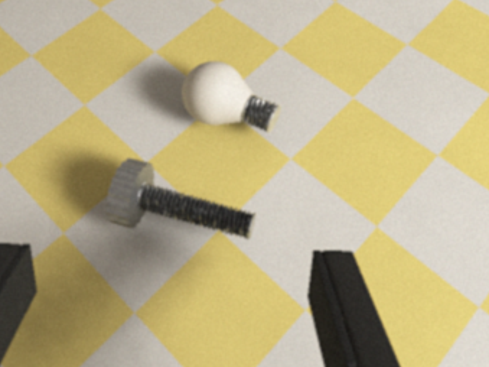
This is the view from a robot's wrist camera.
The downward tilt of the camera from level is 64 degrees.
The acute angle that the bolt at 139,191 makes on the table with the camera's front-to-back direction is 75 degrees.
